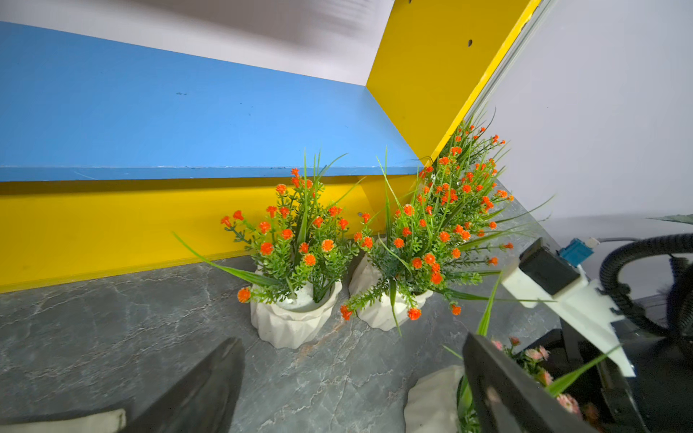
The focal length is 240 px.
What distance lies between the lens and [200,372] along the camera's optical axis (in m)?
0.078

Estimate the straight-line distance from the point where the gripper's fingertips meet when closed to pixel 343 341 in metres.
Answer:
0.220

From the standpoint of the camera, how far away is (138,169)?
7.34 inches

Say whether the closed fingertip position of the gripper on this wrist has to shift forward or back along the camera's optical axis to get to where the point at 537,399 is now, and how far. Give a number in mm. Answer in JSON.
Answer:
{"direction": "back", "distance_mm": 40}

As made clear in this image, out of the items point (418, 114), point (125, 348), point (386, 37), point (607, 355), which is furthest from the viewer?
point (386, 37)

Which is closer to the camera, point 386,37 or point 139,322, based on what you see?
point 139,322

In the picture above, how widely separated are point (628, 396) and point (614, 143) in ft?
2.067

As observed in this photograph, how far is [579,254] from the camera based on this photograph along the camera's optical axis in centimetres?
18.1

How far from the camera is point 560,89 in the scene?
62.1cm

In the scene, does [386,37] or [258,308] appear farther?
[386,37]

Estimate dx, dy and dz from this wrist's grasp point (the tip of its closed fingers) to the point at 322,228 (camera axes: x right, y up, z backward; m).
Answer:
(-0.021, 0.039, -0.102)

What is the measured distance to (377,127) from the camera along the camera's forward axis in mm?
349

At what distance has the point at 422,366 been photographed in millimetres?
306

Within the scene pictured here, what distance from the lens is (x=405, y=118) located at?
1.134 feet

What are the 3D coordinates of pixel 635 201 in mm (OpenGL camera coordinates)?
(621, 25, -523)

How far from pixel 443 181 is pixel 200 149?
26.1 cm

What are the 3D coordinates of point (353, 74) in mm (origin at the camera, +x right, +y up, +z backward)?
(13, 325, -605)

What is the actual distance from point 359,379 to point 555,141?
28.91 inches

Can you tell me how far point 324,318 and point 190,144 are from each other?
0.198m

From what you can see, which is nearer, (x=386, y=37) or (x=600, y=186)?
(x=386, y=37)

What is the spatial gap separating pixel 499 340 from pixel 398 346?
0.575ft

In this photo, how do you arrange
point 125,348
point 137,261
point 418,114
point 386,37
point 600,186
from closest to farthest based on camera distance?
point 125,348 → point 137,261 → point 418,114 → point 386,37 → point 600,186

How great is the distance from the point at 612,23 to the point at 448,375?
787 millimetres

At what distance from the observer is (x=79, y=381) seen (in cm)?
20.5

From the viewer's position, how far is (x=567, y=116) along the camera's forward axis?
611 millimetres

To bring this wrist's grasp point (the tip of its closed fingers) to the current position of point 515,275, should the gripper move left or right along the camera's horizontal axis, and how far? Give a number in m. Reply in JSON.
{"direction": "right", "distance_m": 0.133}

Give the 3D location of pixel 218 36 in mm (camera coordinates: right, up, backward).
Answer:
(-240, 307, -449)
